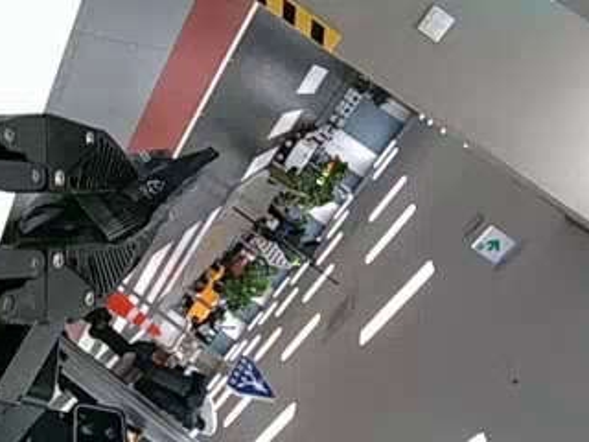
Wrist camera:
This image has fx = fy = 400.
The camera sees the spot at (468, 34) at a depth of 196 cm.
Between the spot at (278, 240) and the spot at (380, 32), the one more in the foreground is the spot at (380, 32).
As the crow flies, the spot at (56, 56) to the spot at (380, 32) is 183 cm.
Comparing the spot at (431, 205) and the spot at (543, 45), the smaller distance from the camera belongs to the spot at (543, 45).
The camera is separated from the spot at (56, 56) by 51 cm.
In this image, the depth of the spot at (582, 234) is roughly 259 cm.
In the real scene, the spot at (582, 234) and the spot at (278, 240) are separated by 641 cm, point to point.
